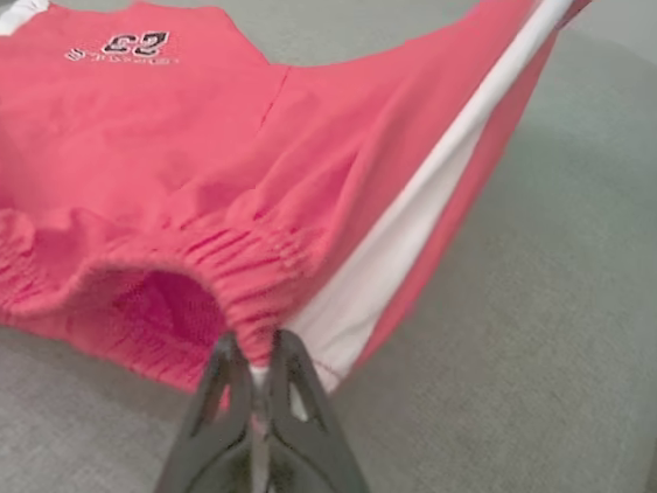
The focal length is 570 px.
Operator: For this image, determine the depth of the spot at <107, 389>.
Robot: 17.3 centimetres.
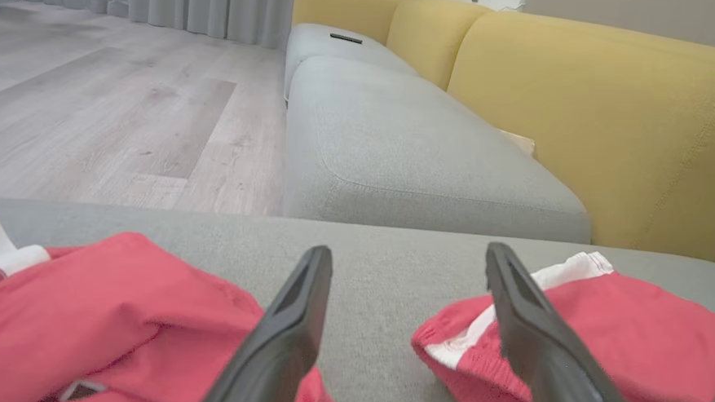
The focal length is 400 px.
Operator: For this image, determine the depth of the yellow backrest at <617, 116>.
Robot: 76.7 centimetres.
